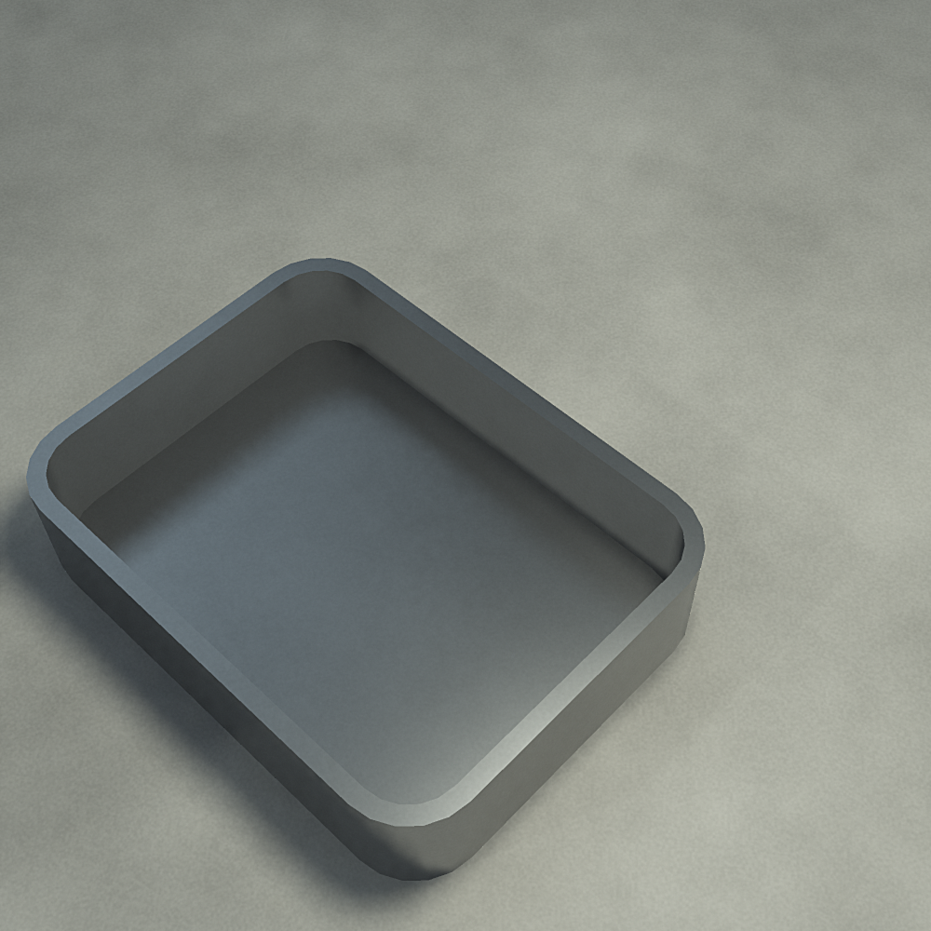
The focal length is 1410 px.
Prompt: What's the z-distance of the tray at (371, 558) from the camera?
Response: Close to 30.8cm.

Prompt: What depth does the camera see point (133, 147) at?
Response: Maybe 39.2cm.

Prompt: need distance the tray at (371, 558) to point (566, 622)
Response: About 4.5cm, straight-line.

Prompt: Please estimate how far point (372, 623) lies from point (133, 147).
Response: Estimated: 17.0cm.

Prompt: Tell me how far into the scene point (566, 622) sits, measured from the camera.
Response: Its depth is about 29.8cm.

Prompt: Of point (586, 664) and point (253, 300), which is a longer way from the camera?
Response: The more distant is point (253, 300).

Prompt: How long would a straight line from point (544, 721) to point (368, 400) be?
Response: Roughly 10.5cm in a straight line.

